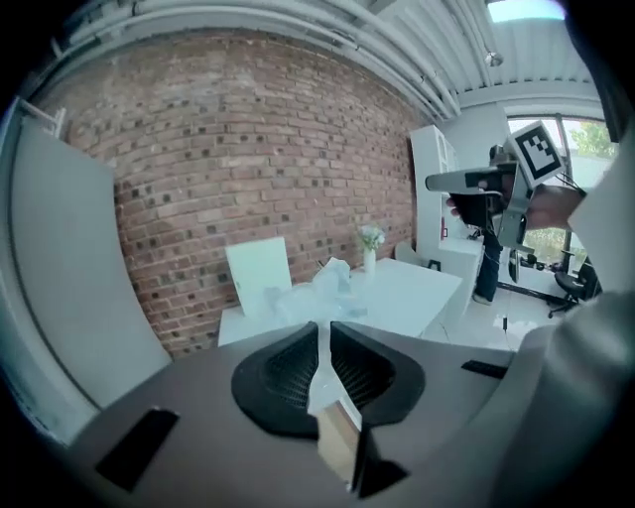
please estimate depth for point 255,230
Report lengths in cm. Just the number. 69.8
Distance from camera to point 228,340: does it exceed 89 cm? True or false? false
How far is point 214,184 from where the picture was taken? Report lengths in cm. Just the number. 56.2
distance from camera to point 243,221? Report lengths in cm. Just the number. 66.2
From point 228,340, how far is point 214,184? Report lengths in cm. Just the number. 65.8
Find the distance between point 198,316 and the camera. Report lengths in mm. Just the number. 606
